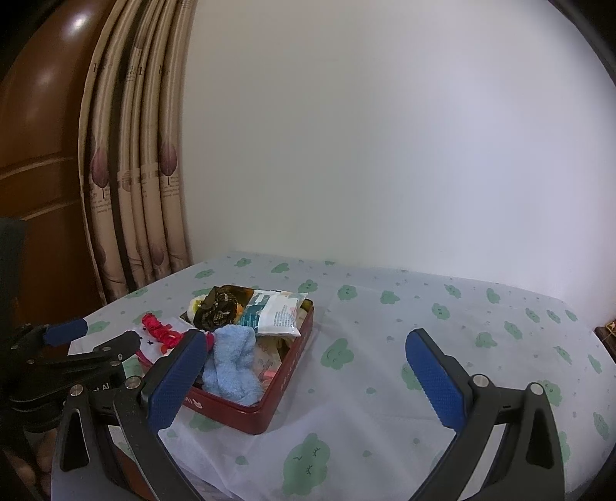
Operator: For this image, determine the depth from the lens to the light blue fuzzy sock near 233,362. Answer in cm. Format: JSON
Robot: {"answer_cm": 23}
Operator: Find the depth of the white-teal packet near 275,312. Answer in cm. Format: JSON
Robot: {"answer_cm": 31}
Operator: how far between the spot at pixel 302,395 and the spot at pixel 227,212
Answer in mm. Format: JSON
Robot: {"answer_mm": 685}
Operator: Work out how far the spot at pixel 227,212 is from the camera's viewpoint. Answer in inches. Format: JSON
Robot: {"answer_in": 31}
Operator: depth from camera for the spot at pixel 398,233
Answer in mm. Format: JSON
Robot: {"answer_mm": 607}
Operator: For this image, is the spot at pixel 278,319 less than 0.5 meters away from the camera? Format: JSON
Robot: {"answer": true}
